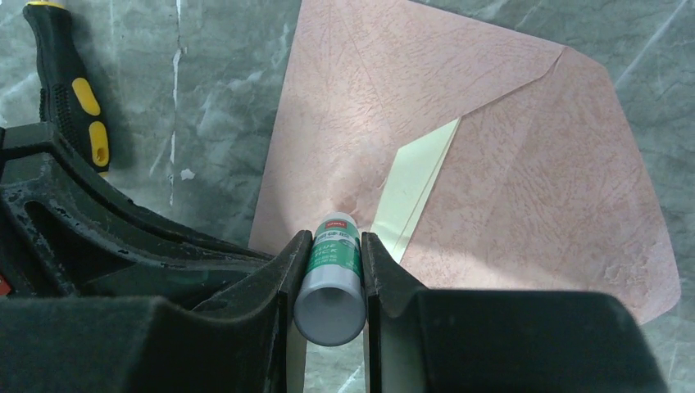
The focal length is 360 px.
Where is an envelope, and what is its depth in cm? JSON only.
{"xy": [539, 219], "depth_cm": 16.1}
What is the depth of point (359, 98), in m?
0.162
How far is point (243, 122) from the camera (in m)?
0.177
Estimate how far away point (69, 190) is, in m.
0.100
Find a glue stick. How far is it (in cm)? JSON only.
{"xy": [329, 304], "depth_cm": 9.8}
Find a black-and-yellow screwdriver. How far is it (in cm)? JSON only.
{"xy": [70, 108], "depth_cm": 16.9}
